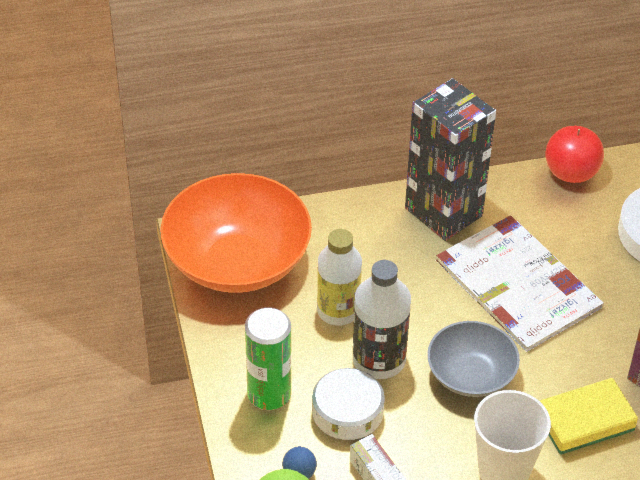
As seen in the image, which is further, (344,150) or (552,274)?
(344,150)

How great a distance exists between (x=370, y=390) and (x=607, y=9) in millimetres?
830

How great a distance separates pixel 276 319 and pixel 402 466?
0.226 meters

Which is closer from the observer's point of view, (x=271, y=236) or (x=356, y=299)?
(x=356, y=299)

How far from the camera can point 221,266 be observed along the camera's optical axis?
2076 millimetres

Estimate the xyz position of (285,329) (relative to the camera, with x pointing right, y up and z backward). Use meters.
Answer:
(-0.039, -0.101, -1.842)

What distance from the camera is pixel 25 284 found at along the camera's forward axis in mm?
3013

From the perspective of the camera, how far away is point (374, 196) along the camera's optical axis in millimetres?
2167

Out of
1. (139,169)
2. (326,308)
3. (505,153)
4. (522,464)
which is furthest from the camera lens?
(505,153)

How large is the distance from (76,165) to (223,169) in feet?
2.593

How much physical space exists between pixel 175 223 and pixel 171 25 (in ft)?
1.111

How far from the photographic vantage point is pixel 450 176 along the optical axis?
202.6 centimetres

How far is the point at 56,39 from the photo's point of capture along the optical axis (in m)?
3.470

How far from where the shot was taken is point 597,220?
214.2 cm

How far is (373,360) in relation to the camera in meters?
1.939

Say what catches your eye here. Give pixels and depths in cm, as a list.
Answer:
- cup (509,431): 187.2 cm
- bottle (338,278): 195.3 cm

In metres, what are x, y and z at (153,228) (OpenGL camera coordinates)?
(-0.262, 0.018, -2.567)

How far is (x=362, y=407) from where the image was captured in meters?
1.893
